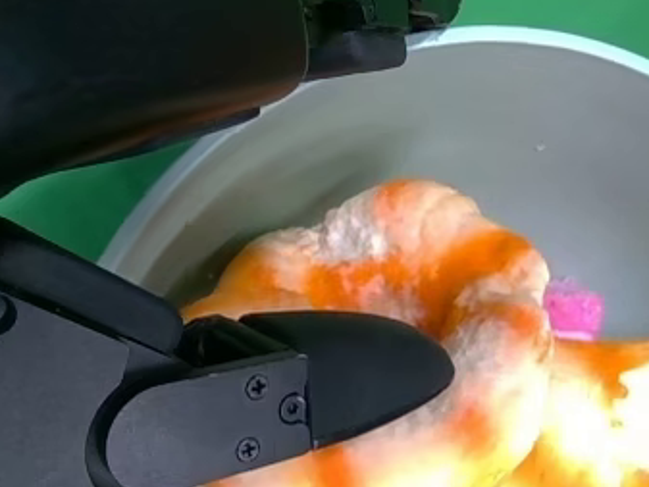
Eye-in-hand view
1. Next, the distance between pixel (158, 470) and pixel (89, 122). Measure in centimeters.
Approximately 5.3cm.
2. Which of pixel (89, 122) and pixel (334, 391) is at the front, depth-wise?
Pixel (89, 122).
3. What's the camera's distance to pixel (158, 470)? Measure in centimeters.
Approximately 10.6cm.
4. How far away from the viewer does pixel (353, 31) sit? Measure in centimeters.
Approximately 13.9cm.
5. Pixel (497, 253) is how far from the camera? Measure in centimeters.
Approximately 16.8cm.
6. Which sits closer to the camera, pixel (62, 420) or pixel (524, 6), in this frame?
Pixel (62, 420).
